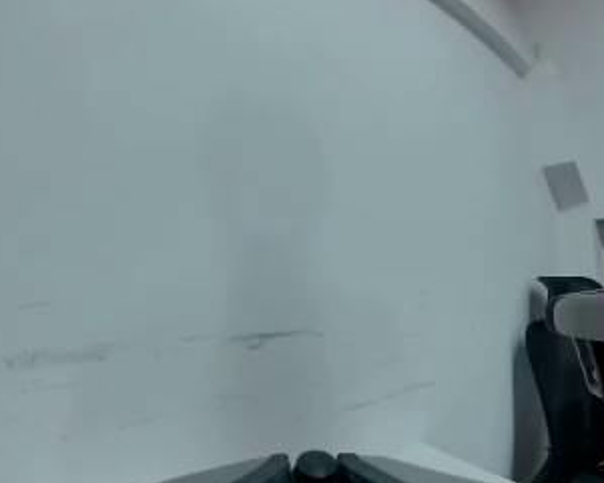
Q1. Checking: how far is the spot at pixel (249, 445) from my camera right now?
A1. ~374 mm

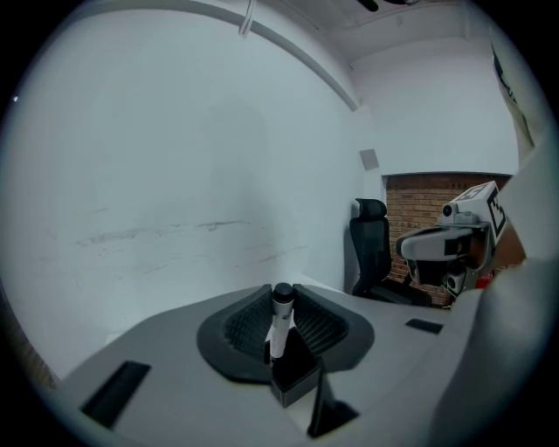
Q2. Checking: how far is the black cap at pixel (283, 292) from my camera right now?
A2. ~97 mm

